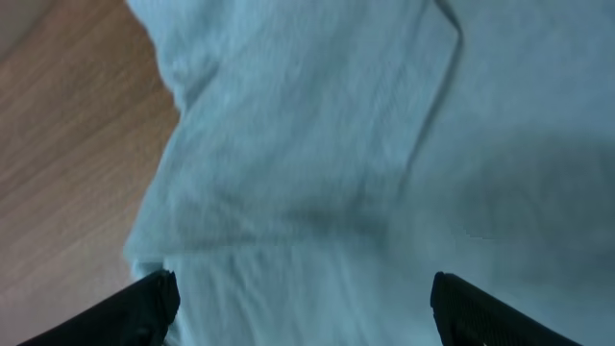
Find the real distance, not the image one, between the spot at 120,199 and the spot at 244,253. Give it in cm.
9.1 cm
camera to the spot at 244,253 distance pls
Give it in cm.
15.3 cm
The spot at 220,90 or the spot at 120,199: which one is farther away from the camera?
The spot at 120,199
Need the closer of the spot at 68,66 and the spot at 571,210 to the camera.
The spot at 571,210
